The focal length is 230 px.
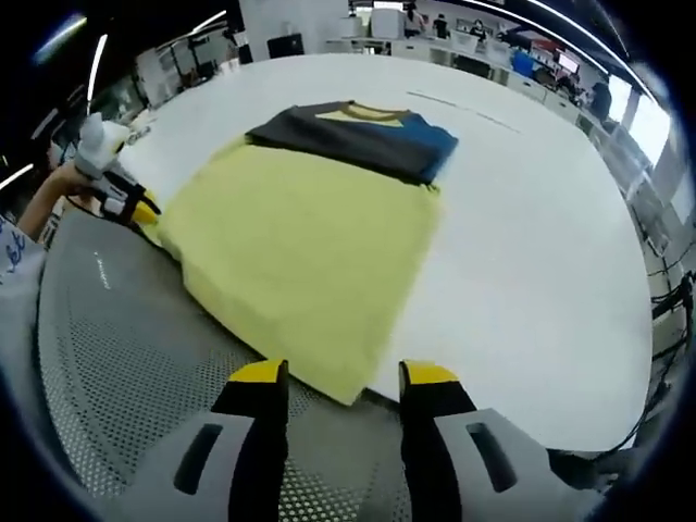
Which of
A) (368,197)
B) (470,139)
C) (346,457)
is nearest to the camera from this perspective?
(346,457)

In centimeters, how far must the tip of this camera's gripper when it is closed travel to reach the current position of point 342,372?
4.2

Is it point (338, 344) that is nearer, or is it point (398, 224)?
point (338, 344)

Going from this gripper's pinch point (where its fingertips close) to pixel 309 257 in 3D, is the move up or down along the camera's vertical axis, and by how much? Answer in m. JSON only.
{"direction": "up", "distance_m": 0.060}

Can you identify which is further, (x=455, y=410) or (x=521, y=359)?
(x=521, y=359)

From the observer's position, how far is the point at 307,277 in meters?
0.202

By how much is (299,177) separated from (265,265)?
0.420 ft

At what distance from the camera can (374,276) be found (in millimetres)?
198

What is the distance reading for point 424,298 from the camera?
18.6cm

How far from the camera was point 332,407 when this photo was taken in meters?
0.148

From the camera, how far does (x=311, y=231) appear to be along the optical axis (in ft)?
0.748

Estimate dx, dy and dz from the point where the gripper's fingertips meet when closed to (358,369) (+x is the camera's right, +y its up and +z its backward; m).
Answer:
(0.000, -0.024, -0.031)

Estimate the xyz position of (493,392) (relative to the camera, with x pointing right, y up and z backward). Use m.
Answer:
(0.123, -0.107, -0.138)

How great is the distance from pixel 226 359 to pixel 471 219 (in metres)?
0.284

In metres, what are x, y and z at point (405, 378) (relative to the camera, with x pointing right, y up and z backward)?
(0.027, -0.052, -0.090)

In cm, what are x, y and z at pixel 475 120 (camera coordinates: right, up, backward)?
(28.2, 30.3, -36.3)

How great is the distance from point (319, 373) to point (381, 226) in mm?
147

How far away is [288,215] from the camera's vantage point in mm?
241

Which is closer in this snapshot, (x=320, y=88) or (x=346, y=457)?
(x=346, y=457)

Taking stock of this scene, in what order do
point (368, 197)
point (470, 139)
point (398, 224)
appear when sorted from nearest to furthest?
point (398, 224) < point (368, 197) < point (470, 139)

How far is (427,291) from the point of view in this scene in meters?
0.189

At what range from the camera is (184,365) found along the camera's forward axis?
0.165 m

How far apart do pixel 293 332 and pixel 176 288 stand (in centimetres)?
15.4

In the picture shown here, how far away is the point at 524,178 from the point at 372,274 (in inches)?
11.96

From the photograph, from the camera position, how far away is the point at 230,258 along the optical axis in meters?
0.219

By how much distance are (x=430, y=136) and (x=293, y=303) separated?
12.36 inches

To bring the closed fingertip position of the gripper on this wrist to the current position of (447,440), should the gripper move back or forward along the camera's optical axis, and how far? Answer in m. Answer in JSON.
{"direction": "back", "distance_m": 0.079}
